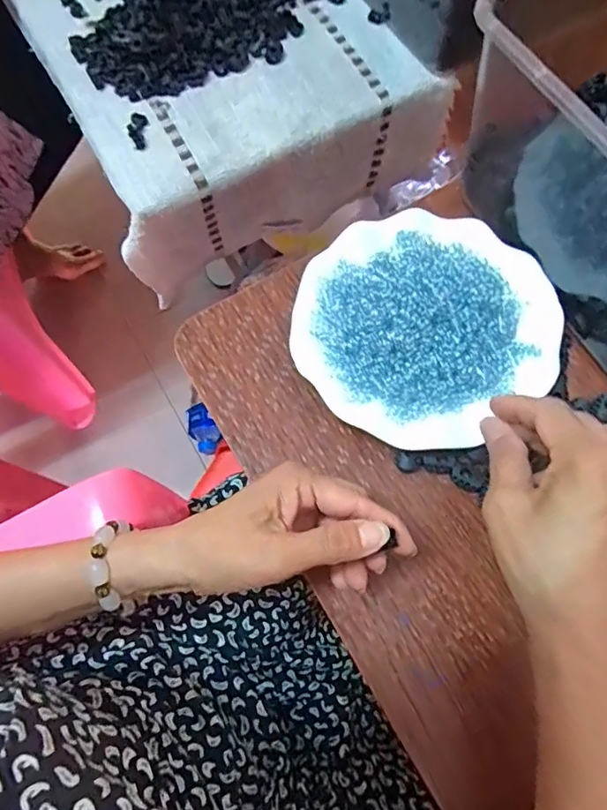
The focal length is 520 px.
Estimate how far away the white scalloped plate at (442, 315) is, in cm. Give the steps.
Edge pixels: (290, 329), (564, 329)
Physical span ≈ 19.8 cm
Span in the image = 564 − 290 = 274 px
Depth = focal length × physical span ÷ span in the image = 520 × 19.8 ÷ 274 = 37.6 cm
